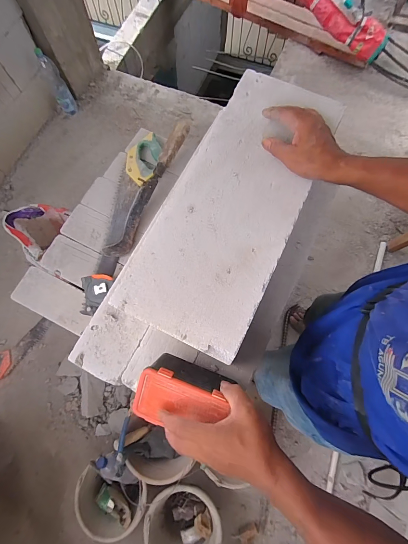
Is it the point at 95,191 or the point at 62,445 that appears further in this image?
the point at 62,445

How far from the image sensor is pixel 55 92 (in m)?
1.50

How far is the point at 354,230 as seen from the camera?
1.41m

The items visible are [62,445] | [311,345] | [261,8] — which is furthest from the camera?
[261,8]

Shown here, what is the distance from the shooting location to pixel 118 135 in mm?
1599

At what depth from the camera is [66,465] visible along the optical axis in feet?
3.73

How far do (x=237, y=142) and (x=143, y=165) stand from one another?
0.40m

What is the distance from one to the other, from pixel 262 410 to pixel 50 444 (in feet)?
2.88

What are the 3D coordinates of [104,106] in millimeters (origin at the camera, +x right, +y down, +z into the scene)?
(-585, -977, 1658)

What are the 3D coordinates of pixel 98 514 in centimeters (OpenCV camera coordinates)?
(-36.0, 82.8, 95.9)

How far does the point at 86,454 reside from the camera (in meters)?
1.15

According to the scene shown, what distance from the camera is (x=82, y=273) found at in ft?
2.41

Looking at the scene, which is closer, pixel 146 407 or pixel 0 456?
pixel 146 407

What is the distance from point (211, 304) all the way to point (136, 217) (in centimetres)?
43.5

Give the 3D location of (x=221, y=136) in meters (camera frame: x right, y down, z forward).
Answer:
(0.029, -0.234, 0.484)

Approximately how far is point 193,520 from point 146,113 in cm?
193.5

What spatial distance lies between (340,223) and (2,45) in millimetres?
1727

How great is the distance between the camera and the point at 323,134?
1.352 ft

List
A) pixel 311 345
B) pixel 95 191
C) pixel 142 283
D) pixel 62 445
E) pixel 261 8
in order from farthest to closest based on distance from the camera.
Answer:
pixel 261 8
pixel 62 445
pixel 95 191
pixel 311 345
pixel 142 283

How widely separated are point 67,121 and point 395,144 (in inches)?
71.66

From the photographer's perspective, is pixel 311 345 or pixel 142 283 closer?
pixel 142 283

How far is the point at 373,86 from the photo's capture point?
1.60 m

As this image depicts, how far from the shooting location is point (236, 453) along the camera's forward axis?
0.33 metres
